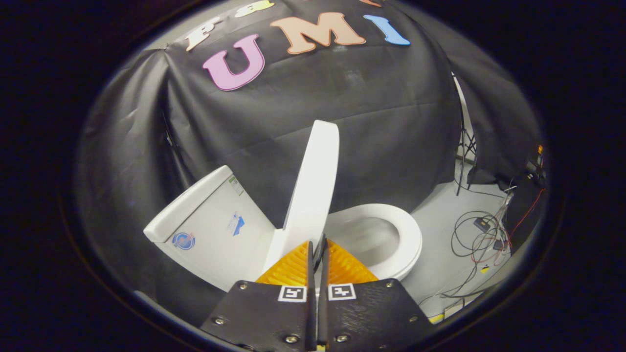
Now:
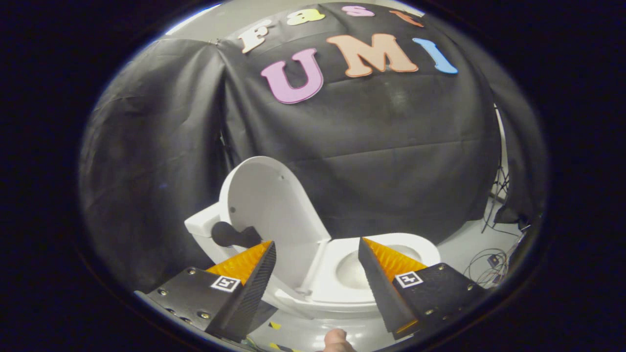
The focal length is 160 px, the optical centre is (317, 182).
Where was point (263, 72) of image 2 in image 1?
[204, 65]
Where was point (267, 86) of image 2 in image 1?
[208, 77]
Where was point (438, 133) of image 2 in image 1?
[391, 99]
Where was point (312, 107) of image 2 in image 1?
[255, 89]
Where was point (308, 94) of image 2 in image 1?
[250, 77]
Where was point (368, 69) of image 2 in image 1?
[312, 45]
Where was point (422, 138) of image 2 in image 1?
[373, 105]
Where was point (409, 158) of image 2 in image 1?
[362, 126]
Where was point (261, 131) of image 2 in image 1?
[207, 123]
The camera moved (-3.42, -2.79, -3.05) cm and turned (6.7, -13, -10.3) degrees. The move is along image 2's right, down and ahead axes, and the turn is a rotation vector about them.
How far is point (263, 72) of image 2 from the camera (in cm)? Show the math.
Same point in image 1: (204, 65)
Lens distortion: too large to triangulate
Depth ≈ 63.2 cm
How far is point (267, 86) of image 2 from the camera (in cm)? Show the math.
Same point in image 1: (208, 77)
Lens distortion: too large to triangulate
Depth ≈ 67.0 cm
